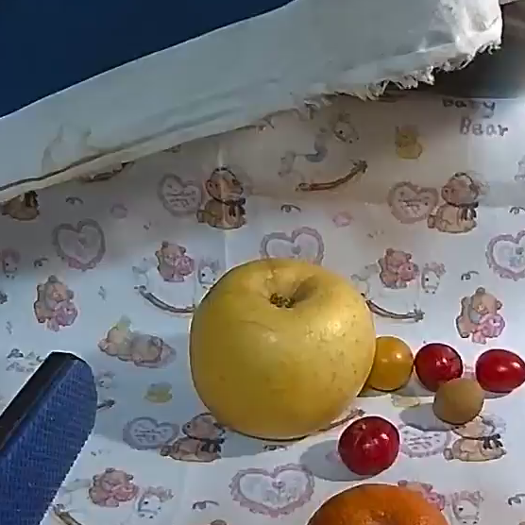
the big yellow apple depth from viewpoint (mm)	234
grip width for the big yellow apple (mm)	82
